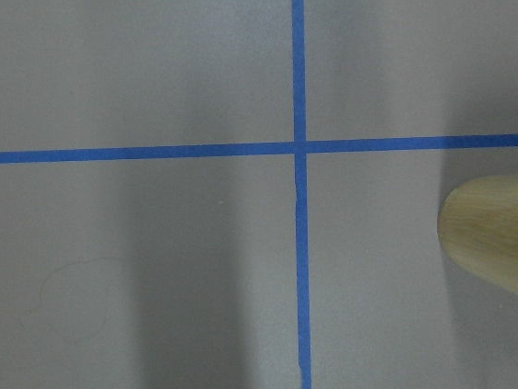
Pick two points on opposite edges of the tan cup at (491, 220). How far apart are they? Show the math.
Actual span ≈ 7.3 cm
Edges: (491, 177), (491, 281)
Apparent span = 281 − 177 = 104 px
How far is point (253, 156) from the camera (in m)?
0.355
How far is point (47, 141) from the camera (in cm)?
36.9
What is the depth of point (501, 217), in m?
0.250
